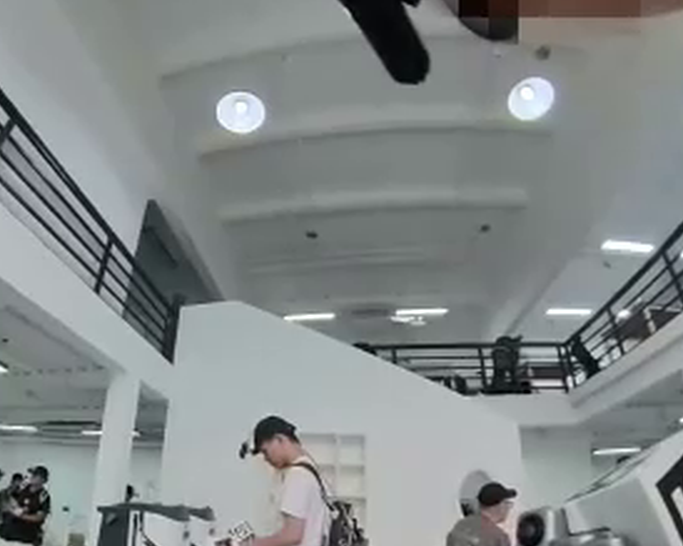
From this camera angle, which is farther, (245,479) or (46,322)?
(245,479)

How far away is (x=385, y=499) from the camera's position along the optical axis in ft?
10.48

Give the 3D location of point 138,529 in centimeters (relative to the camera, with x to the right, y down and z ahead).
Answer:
(-136.5, 173.7, 190.2)

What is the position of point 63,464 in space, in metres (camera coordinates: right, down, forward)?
(-4.123, 2.687, 4.056)

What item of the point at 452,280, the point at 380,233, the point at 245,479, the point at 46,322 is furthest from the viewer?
the point at 452,280

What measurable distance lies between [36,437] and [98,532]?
3814 millimetres

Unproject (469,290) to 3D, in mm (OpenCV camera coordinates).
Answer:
(2661, 287, 8095)

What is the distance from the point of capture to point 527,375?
235.63 inches

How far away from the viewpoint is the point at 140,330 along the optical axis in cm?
398.4

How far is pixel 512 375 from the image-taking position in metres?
5.98

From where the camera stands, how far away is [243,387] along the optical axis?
388.4cm

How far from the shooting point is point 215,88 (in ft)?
15.70

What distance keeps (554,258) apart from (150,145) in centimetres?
685.1

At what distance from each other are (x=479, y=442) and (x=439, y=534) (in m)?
1.02

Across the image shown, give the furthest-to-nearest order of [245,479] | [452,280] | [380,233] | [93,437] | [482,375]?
[452,280] > [380,233] > [482,375] > [93,437] > [245,479]

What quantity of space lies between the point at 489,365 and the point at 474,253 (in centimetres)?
213.2

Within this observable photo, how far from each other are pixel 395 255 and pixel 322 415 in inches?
164.15

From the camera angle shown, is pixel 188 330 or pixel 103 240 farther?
pixel 188 330

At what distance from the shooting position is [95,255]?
122.36 inches

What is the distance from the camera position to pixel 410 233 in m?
6.91

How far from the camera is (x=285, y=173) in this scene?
232.07 inches

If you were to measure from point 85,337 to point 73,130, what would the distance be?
1997 millimetres

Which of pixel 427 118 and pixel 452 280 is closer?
pixel 427 118
